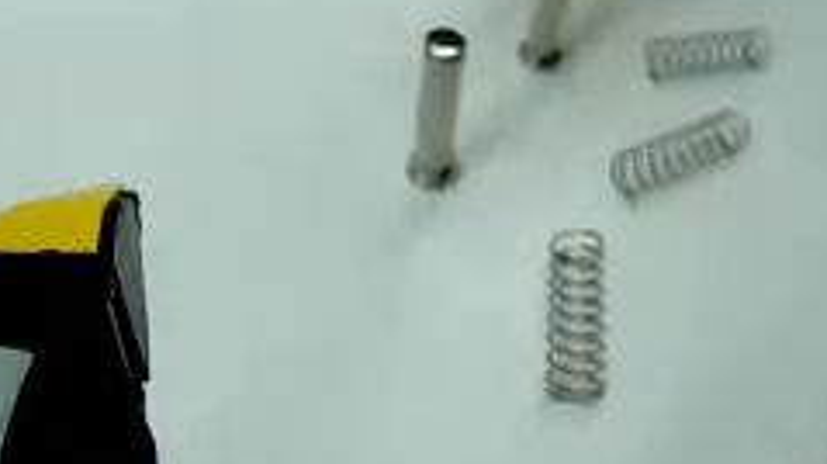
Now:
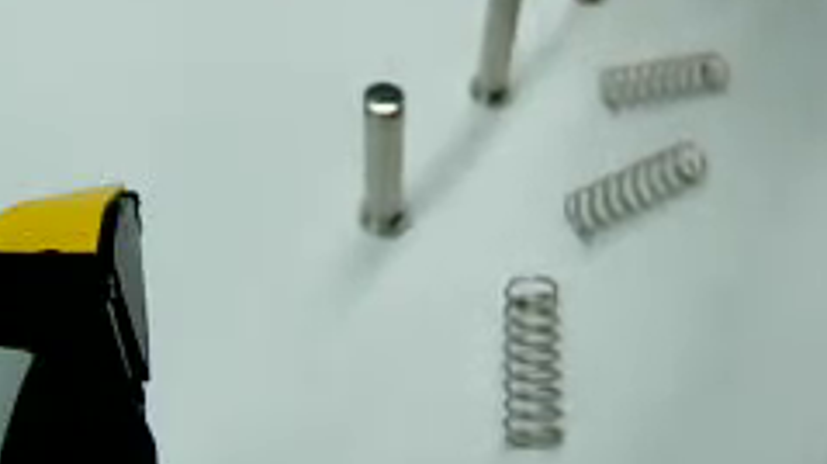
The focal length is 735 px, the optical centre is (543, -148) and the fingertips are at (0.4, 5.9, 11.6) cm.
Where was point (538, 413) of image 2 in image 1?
[580, 367]
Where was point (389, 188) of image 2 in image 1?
[441, 142]
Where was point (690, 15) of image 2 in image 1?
out of view
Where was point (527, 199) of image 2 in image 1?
[575, 158]
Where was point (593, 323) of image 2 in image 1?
[636, 280]
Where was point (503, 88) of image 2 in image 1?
[555, 52]
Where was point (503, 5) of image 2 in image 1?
out of view
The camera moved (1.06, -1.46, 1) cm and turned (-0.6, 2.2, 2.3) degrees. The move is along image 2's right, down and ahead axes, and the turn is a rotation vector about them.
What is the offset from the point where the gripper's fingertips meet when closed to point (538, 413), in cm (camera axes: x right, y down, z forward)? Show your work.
In image 1: (580, 367)
Lens distortion: too large to triangulate
Estimated depth ≈ 16.0 cm
Right of the camera ≈ -0.2 cm
Down from the camera ≈ 15.5 cm
Offset = (right, down, depth) − fingertips = (-0.2, 15.5, 16.0) − (0.4, 5.9, 11.6) = (-0.6, 9.6, 4.4) cm
Between the fingers? no
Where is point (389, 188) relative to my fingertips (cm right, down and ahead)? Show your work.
In image 1: (441, 142)
Lens distortion: too large to triangulate
Estimated depth ≈ 20.1 cm
Right of the camera ≈ -4.6 cm
Down from the camera ≈ 10.1 cm
Offset = (right, down, depth) − fingertips = (-4.6, 10.1, 20.1) − (0.4, 5.9, 11.6) = (-5.0, 4.2, 8.5) cm
Between the fingers? no
